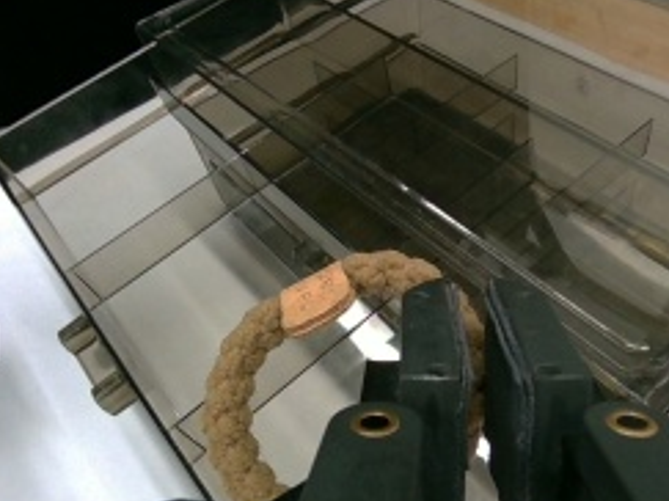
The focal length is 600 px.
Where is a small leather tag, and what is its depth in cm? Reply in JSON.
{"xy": [315, 301], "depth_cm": 10.2}
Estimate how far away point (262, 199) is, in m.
0.222
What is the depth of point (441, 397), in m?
0.077
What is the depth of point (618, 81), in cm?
23.4
